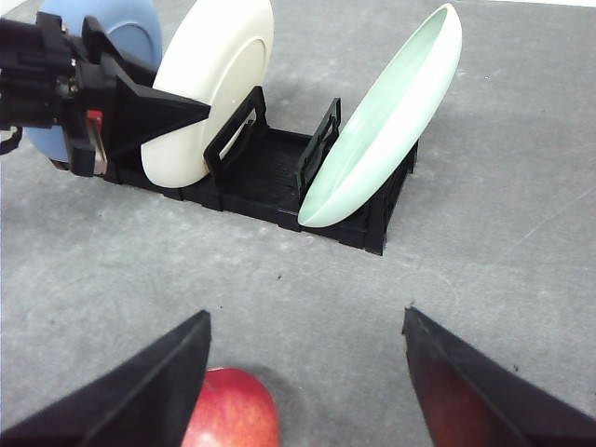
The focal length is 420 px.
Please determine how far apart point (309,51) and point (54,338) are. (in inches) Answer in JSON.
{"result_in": 18.3}
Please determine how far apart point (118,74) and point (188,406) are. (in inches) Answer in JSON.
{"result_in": 9.8}
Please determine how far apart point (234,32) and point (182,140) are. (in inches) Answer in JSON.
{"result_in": 3.6}
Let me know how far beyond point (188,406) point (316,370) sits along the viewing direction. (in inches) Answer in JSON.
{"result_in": 8.4}
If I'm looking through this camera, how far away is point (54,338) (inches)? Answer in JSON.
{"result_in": 14.2}
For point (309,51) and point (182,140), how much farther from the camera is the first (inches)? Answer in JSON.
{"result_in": 10.0}
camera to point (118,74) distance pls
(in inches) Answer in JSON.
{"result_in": 11.2}
